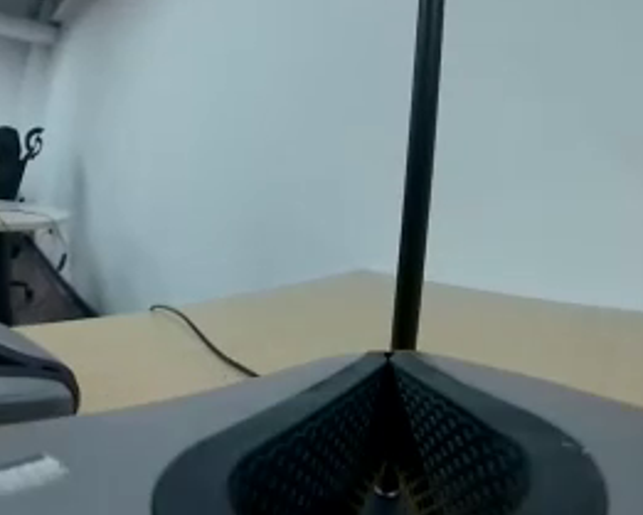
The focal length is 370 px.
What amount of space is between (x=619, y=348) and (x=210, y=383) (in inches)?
17.19

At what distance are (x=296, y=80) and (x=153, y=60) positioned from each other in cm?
107.2

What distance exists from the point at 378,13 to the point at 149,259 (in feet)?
4.814

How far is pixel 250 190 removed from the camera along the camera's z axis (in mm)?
1129

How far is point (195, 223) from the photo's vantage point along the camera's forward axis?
1.377 m

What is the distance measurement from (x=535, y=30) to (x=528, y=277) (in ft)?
1.496

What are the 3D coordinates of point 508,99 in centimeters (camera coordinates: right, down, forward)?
(33.7, -27.8, 57.3)

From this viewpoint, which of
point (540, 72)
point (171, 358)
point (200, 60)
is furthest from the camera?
point (200, 60)

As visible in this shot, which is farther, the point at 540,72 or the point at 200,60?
the point at 200,60

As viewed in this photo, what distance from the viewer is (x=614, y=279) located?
50.0 centimetres

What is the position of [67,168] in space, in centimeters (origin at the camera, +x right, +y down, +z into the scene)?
(-204.9, -61.0, 271.2)

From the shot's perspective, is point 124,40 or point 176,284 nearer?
point 176,284

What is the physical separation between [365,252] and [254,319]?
40.8 cm

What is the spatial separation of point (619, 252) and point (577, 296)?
4.05 inches

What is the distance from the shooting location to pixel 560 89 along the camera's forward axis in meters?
0.508

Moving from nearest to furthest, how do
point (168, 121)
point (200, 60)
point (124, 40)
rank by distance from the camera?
point (200, 60)
point (168, 121)
point (124, 40)

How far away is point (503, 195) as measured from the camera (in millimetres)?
607

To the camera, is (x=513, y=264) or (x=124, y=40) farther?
(x=124, y=40)

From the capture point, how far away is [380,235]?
81.5 centimetres

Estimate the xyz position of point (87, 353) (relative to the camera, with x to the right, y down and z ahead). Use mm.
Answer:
(-233, 102, 359)

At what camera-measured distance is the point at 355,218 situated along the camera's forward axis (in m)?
0.859

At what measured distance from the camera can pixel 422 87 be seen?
0.143 metres

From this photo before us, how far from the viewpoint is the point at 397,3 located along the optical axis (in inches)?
27.55
